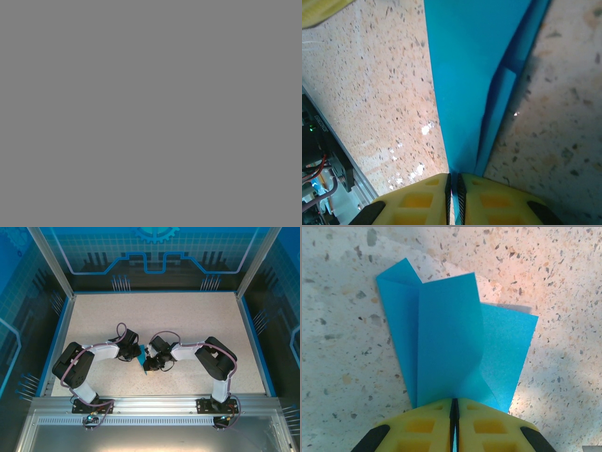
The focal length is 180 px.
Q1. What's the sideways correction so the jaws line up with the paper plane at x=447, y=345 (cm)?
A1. 0.3 centimeters left

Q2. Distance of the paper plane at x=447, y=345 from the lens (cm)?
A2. 8.1 centimeters

